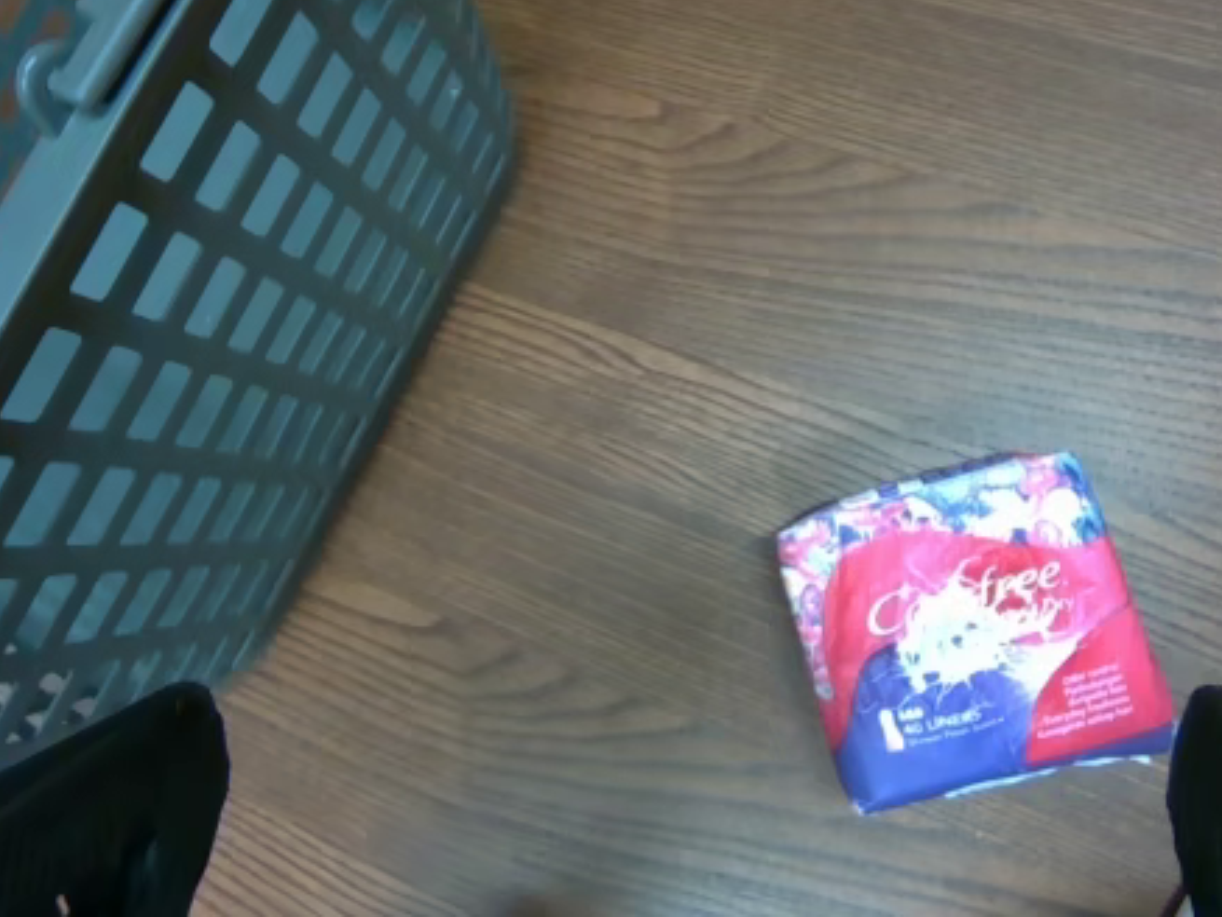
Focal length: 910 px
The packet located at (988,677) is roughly 0.128 m across.
